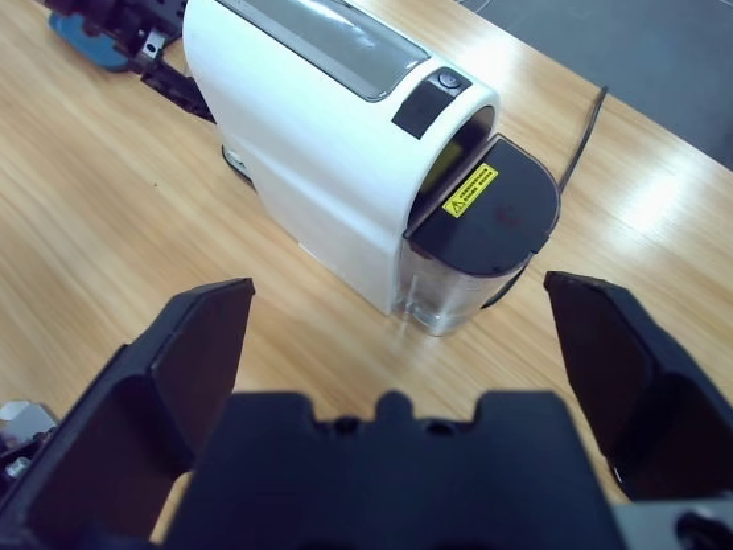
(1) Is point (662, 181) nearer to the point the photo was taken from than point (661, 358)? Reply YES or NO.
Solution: NO
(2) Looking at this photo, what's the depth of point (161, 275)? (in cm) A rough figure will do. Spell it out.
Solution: Forty-two centimetres
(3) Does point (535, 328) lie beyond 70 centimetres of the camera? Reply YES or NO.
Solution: NO
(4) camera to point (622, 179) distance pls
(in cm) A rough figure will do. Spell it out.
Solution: Forty-six centimetres
